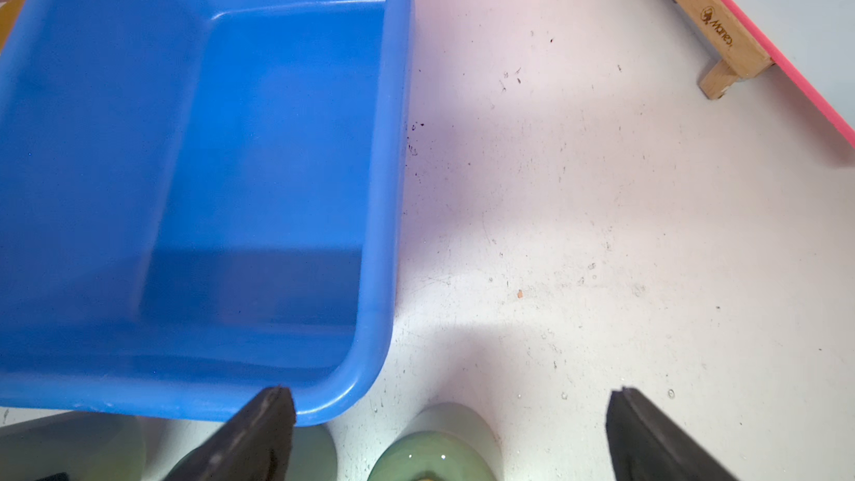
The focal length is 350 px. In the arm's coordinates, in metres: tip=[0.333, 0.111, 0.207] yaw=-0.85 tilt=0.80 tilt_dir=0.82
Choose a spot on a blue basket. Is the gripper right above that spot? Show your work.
Blue basket: pixel (191, 114)
Where the gripper would land: (483, 364)
Gap right in the image: about -0.312 m
Gap up in the image: about 0.230 m
Image right, in the arm's axes = (cos(yaw), sin(yaw)) = (cos(-0.85), sin(-0.85)) = (0.660, -0.751)
Image up, in the arm's axes = (-sin(yaw), cos(yaw)) = (0.751, 0.660)
Move = gap right * image right + gap up * image up = -0.312 * (0.660, -0.751) + 0.230 * (0.751, 0.660) = (-0.033, 0.386) m
Goal = tip + move = (0.333, 0.111) + (-0.033, 0.386) = (0.300, 0.497) m
Length of the move = sqrt((-0.033)^2 + 0.386^2) = 0.387 m
Lined up (within 0.02 m)? 0.387 >= 0.02, so no
